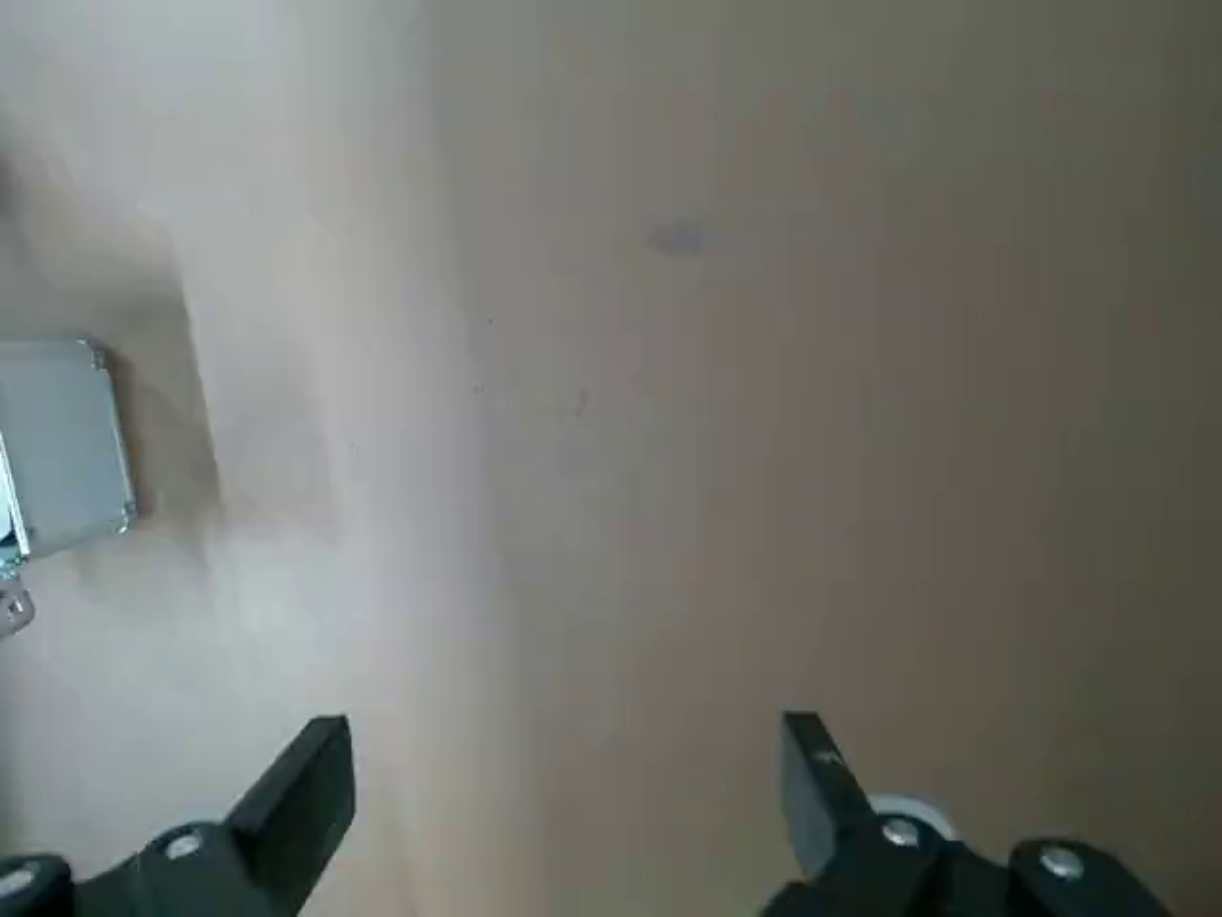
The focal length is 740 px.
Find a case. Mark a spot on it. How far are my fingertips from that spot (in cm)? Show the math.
Where the fingertips would meet: at (573, 720), depth ~ 15.6 cm
Case: at (58, 449), depth ~ 55.3 cm
Forward = object depth - fingertip depth = 55.3 - 15.6 = 39.7 cm
Right of the fingertips ~ -41.0 cm
Down from the fingertips ~ -6.4 cm
Distance = sqrt(forward**2 + right**2 + down**2) = sqrt(39.7**2 + (-41.0)**2 + (-6.4)**2) = 57.4 cm
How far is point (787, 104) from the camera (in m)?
0.548
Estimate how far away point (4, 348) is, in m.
0.520
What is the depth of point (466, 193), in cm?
57.5
